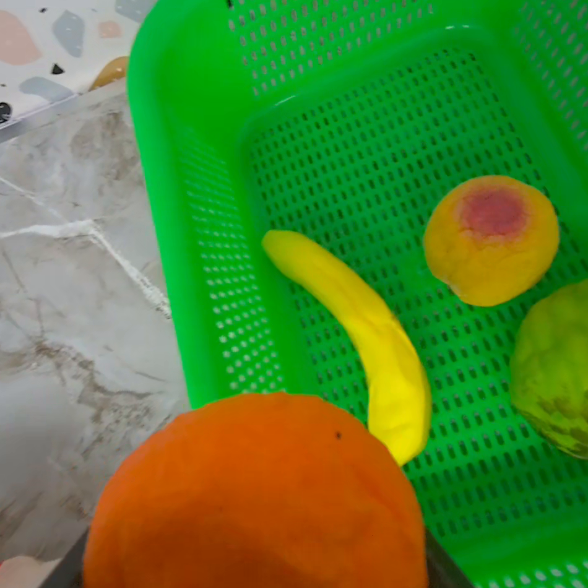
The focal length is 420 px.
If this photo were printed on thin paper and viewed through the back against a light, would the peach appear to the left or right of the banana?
Left
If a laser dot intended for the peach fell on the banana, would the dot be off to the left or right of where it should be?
Left
